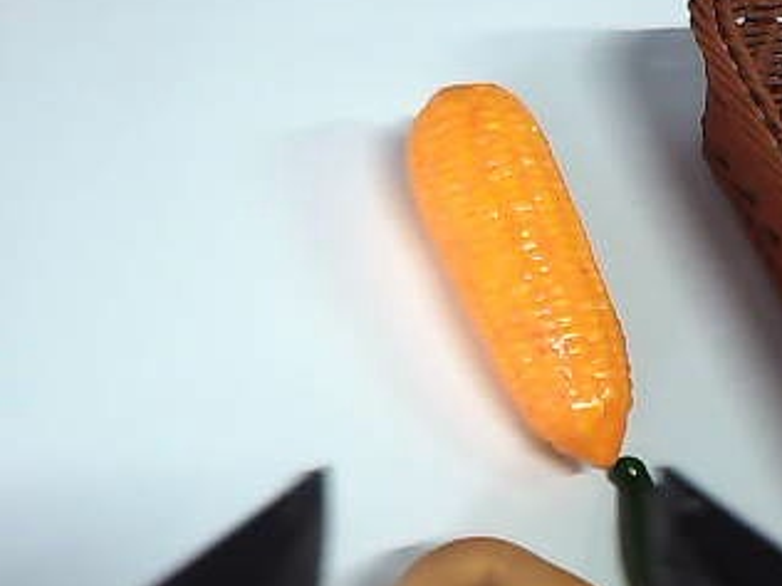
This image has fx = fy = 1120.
depth from camera for the orange ribbed corn at (491, 194)
Answer: 34.9 cm
Estimate the orange ribbed corn at (491, 194)'s real width, not how big it looks in the image.
Answer: 4.2 cm
How long is the orange ribbed corn at (491, 194) please?
Answer: 13.2 cm
